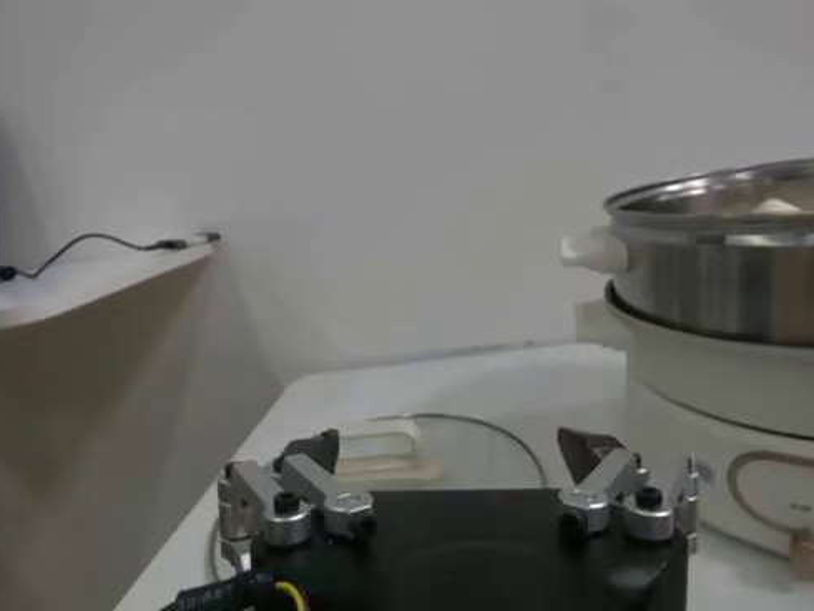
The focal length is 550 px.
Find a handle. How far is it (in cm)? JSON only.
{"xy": [595, 251], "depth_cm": 39.0}
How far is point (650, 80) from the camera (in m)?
0.656
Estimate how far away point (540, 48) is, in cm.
65.8
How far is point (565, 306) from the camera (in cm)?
74.3
